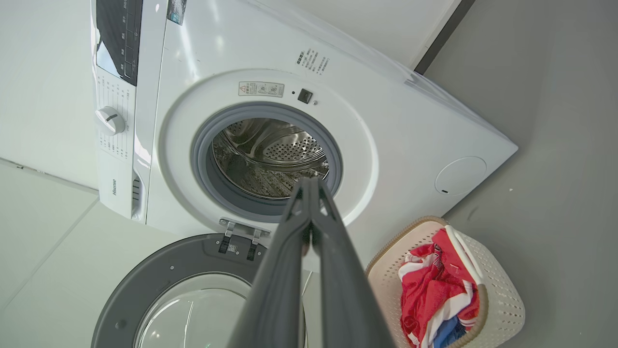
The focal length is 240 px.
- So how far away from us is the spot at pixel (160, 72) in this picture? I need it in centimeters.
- Around 39.9 centimeters.
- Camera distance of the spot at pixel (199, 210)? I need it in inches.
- Around 24.8 inches.
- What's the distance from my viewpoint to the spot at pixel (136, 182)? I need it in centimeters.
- Around 54.8 centimeters.
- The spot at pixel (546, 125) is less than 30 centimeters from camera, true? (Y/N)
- N.
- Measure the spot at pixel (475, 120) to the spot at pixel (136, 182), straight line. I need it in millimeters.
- Around 741 millimeters.
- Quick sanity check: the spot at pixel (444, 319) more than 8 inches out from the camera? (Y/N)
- Y.
